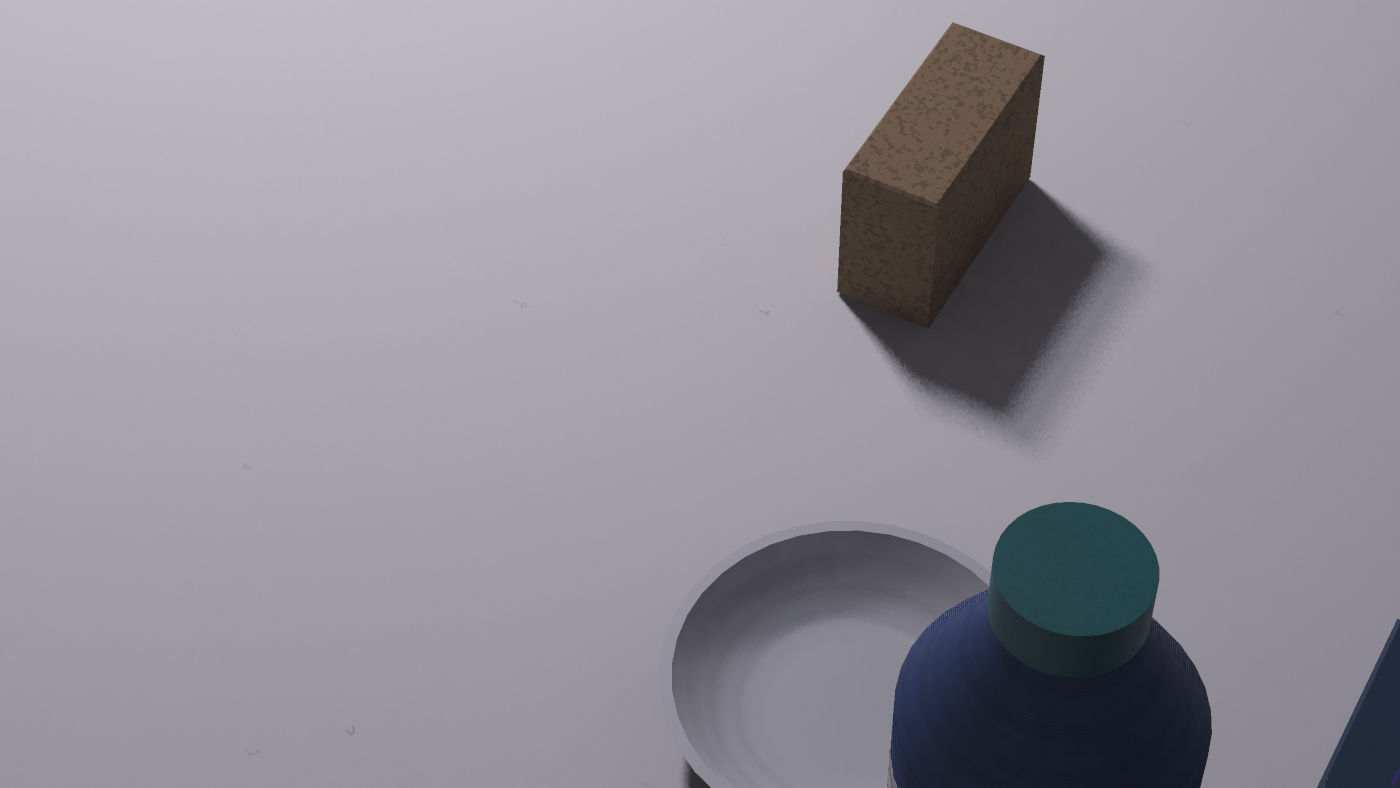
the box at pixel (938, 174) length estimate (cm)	8.0
